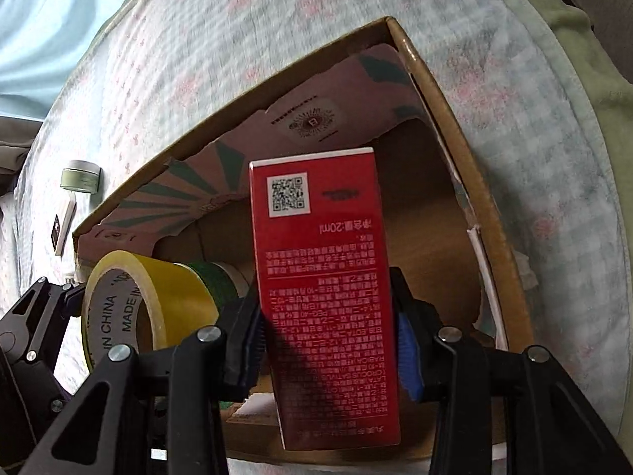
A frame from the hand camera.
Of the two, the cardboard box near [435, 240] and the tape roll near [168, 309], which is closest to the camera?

The tape roll.

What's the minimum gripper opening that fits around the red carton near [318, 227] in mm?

40 mm.

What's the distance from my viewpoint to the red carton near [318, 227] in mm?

93 mm.

